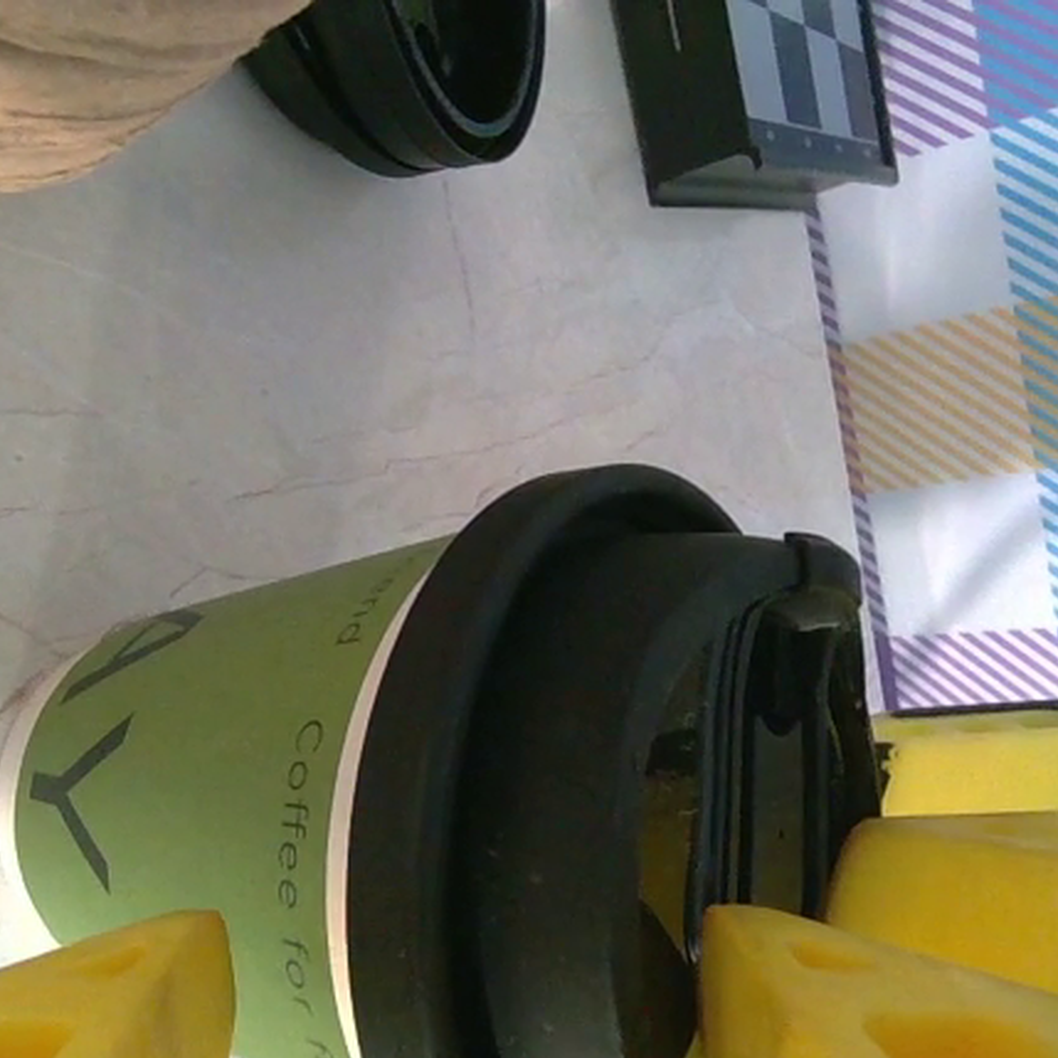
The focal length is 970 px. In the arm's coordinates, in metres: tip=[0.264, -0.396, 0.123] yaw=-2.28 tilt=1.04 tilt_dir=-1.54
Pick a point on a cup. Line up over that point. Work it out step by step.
Cup: pixel (247, 790)
Spot straight below the gripper: (460, 961)
Offset right in the image ≈ -0.003 m
Offset up in the image ≈ 0.016 m
Image right, in the arm's axes = (cos(yaw), sin(yaw)) = (cos(-2.28), sin(-2.28)) = (-0.651, -0.759)
Image up, in the arm's axes = (-sin(yaw), cos(yaw)) = (0.759, -0.651)
Move = offset right × image right + offset up × image up = -0.003 × (-0.651, -0.759) + 0.016 × (0.759, -0.651) = (0.014, -0.008) m
Target = tip + move = (0.264, -0.396) + (0.014, -0.008) = (0.278, -0.404) m
Length of the move = √(0.014² + (-0.008)²) = 0.016 m
Lined up already (within 0.02 m)? 0.016 < 0.02, so yes
